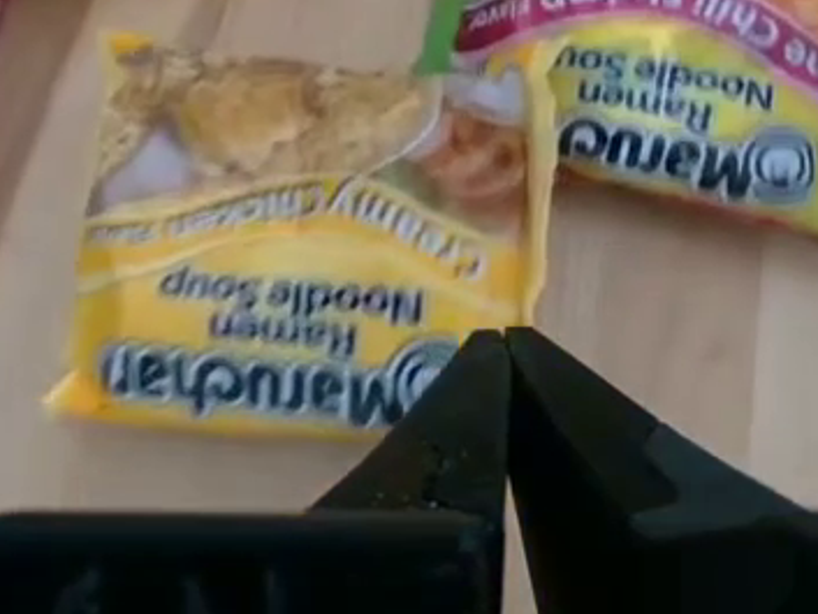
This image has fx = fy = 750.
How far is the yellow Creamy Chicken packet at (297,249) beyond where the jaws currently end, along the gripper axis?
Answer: Roughly 8.1 centimeters.
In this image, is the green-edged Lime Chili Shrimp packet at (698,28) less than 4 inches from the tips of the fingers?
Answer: no
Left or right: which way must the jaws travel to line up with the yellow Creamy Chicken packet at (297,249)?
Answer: My answer: left.
